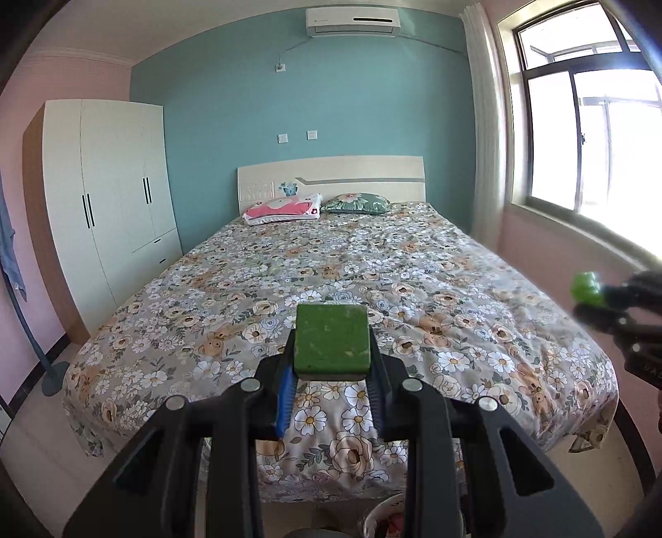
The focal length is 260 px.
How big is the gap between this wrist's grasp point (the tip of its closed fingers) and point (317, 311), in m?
0.039

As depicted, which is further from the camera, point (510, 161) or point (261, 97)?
point (261, 97)

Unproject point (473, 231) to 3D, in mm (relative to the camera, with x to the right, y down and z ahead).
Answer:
(1348, -426, 2168)

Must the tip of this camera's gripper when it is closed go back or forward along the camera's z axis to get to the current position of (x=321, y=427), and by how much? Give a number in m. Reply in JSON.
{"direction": "forward", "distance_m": 0.281}

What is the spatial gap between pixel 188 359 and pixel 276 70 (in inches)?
98.33

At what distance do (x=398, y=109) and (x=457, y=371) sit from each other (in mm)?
2307

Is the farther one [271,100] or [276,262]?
[271,100]

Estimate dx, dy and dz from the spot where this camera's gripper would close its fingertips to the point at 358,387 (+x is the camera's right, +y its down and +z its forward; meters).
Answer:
(0.052, 0.201, 0.364)

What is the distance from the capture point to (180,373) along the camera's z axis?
1.718ft

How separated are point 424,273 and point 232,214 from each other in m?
2.115

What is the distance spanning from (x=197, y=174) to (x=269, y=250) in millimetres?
1646

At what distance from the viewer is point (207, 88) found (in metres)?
1.831

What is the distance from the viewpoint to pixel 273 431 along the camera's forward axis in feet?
0.204

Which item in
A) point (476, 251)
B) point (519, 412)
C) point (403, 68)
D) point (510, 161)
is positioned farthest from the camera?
point (403, 68)

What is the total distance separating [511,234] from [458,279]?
1.322m

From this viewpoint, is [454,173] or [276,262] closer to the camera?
[276,262]

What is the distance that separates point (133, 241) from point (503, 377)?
2641 mm

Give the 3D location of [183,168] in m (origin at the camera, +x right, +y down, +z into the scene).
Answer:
(-1.621, -1.149, 2.202)

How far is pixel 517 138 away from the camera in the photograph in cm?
143.4

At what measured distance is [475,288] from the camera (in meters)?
0.824

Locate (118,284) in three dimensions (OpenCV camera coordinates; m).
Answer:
(-1.832, 0.080, 1.568)

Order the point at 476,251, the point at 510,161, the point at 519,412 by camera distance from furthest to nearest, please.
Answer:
the point at 510,161
the point at 476,251
the point at 519,412

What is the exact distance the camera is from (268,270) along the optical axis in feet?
3.648

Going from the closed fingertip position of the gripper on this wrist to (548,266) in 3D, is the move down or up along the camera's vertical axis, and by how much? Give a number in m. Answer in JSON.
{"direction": "up", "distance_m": 0.099}

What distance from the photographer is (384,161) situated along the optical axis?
2.128 metres

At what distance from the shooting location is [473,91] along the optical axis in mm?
1765

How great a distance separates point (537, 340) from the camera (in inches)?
21.15
